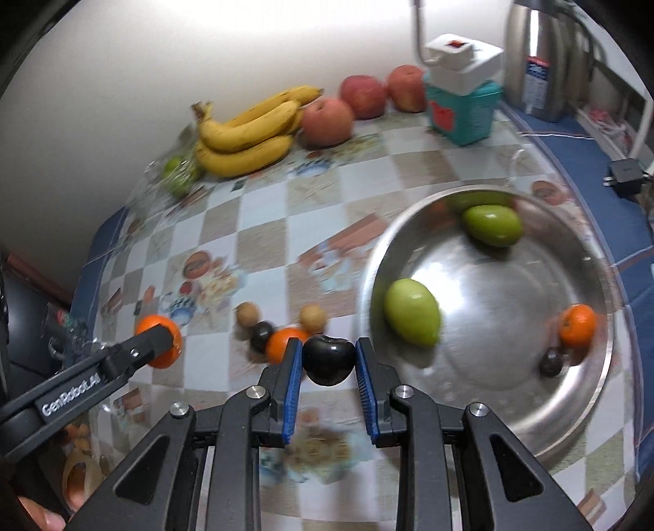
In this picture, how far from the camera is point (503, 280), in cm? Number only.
17.9
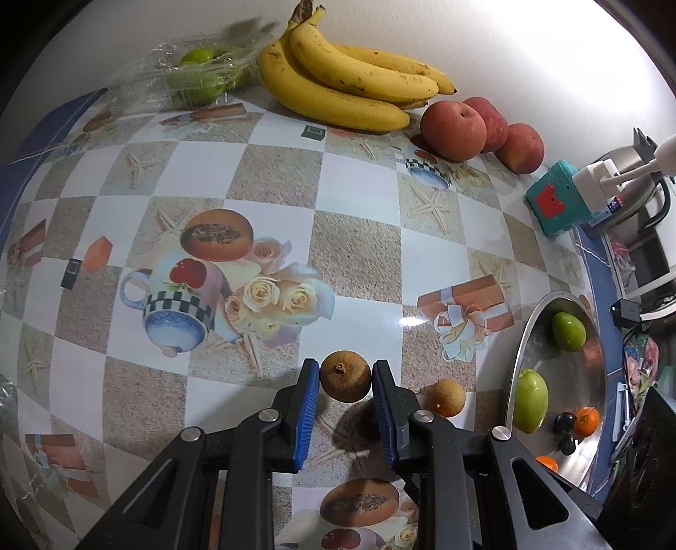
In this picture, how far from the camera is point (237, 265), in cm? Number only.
15.4
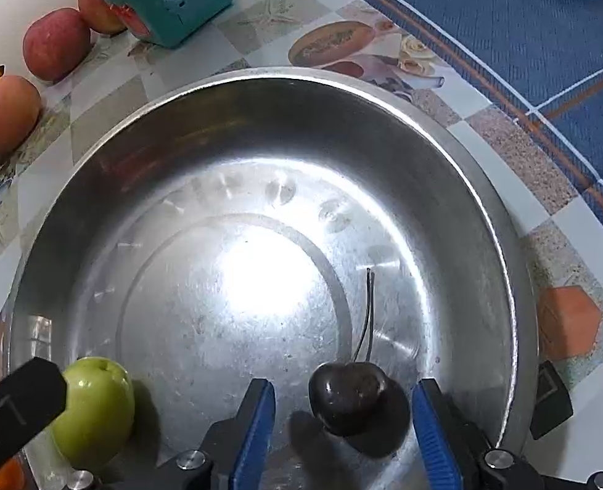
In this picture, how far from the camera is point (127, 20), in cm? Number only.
23.2
